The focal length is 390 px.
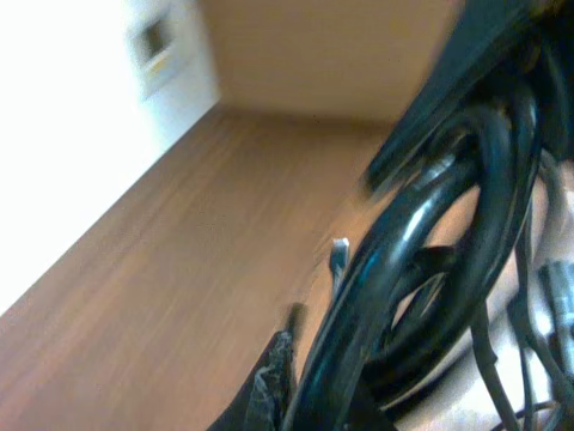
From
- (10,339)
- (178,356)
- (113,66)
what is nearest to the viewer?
(178,356)

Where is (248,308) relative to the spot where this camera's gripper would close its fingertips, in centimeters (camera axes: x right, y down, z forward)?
(-5.9, 9.6, 45.5)

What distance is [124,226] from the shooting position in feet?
2.31

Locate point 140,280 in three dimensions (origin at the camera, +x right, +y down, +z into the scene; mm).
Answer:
(-223, 100, 610)

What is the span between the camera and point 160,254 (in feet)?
2.12

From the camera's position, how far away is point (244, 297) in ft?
1.85

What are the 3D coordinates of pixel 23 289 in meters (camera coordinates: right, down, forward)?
(-0.401, 0.112, 0.615)

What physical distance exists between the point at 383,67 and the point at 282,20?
0.23 m

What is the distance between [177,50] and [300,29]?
0.27 meters

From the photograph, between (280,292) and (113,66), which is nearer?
(280,292)

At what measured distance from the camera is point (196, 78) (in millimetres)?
923

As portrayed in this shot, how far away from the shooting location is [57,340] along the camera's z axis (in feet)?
1.79

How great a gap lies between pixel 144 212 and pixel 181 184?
92mm

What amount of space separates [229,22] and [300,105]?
242mm

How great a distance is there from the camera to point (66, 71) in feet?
2.03

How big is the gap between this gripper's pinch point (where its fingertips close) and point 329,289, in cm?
47.1

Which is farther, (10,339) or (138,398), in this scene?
(10,339)

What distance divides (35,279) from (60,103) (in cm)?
27.7

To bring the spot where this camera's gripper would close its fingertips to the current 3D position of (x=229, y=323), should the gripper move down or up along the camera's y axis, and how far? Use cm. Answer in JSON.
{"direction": "down", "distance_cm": 11.4}

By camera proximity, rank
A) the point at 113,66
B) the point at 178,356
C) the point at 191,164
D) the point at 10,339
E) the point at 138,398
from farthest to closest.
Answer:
the point at 191,164 > the point at 113,66 > the point at 10,339 > the point at 178,356 > the point at 138,398

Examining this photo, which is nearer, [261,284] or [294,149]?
[261,284]

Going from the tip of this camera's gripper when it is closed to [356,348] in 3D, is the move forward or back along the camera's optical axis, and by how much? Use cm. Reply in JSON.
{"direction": "back", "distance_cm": 2.1}

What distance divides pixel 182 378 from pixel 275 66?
0.69m

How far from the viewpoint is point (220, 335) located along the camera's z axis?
1.714 feet

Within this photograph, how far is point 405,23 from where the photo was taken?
0.74 meters

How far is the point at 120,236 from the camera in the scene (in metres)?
0.69

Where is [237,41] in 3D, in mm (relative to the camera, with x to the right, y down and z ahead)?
(-112, -398, 895)
